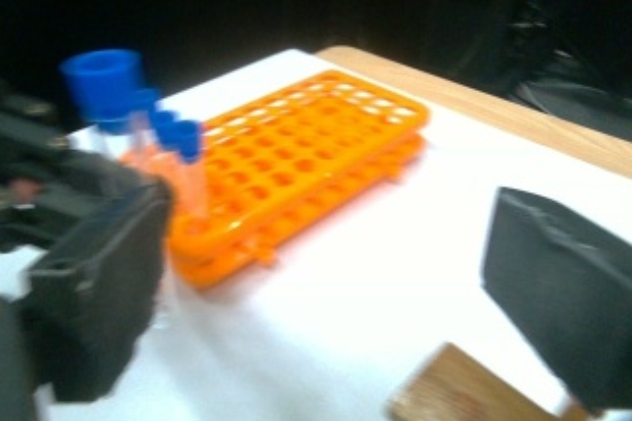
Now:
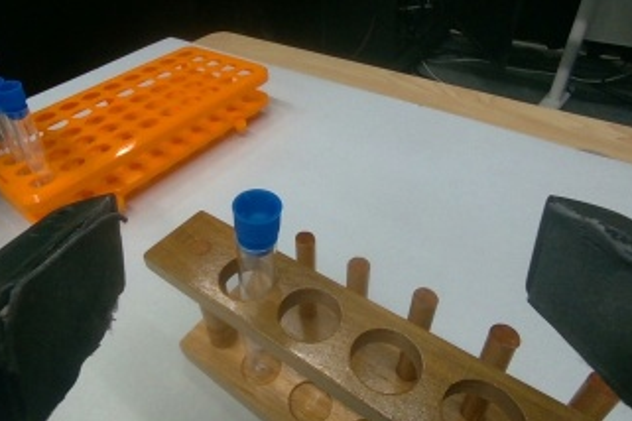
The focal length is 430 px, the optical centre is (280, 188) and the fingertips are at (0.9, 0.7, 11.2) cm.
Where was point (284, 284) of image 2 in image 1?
out of view
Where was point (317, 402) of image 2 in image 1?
out of view
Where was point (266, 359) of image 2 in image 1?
out of view
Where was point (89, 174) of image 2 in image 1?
[245, 221]
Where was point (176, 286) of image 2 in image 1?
out of view
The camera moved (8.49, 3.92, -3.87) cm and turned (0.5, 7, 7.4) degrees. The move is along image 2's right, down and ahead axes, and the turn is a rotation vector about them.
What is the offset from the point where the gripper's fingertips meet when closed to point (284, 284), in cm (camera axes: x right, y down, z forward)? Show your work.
Match in image 1: out of view, so can't triangulate
Depth by eye ≈ 16.3 cm
Right of the camera = (x - centre x) · depth / focal length = (284 - 280) · 16.3 / 430 = 0.2 cm
Down from the camera = (y - centre y) · depth / focal length = (284 - 188) · 16.3 / 430 = 3.6 cm
From the fingertips = (right, down, depth) - fingertips = (0.2, 3.6, 16.3) - (0.9, 0.7, 11.2) = (-0.7, 2.9, 5.1) cm
If I closed now, would that point be between the fingertips? no
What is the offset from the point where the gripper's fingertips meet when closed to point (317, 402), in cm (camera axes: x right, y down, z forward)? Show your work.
Match in image 1: out of view, so can't triangulate
Depth by eye ≈ 19.7 cm
Right of the camera = (x - centre x) · depth / focal length = (317 - 280) · 19.7 / 430 = 1.7 cm
Down from the camera = (y - centre y) · depth / focal length = (402 - 188) · 19.7 / 430 = 9.8 cm
From the fingertips = (right, down, depth) - fingertips = (1.7, 9.8, 19.7) - (0.9, 0.7, 11.2) = (0.8, 9.1, 8.5) cm
If I closed now, would that point be between the fingertips? no
